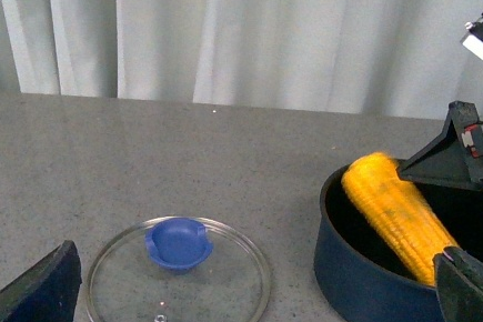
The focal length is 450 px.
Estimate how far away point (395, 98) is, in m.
0.716
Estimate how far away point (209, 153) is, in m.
0.609
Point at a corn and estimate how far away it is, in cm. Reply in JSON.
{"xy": [389, 201], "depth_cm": 37.5}
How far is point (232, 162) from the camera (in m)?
0.590
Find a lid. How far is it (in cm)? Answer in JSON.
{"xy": [162, 312], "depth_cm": 38.0}
